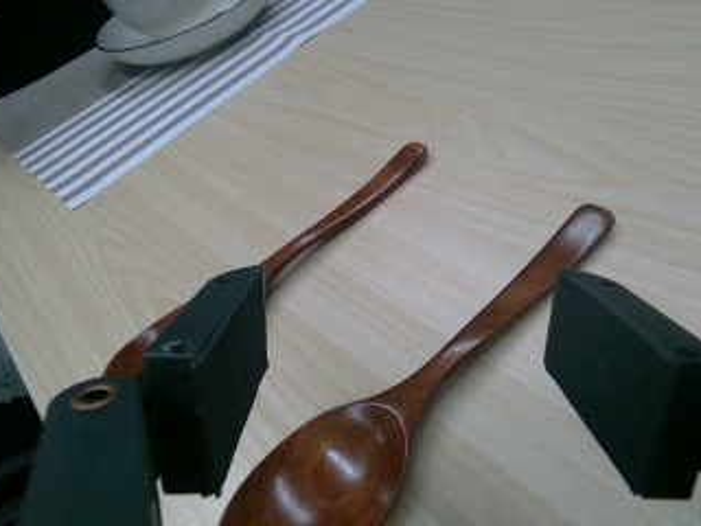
The depth of the spot at pixel [380, 437] is 15.3 cm.
The straight-line distance between the spot at pixel [380, 437] and the spot at pixel [502, 294] is 7.0 cm.
The estimated distance from the spot at pixel [53, 292] to the spot at pixel [171, 342] is 24.3 cm.
The estimated depth of the spot at pixel [325, 314] from the camera is 20.4 cm.
The camera sees the spot at pixel [171, 342] at a depth of 7.1 cm.
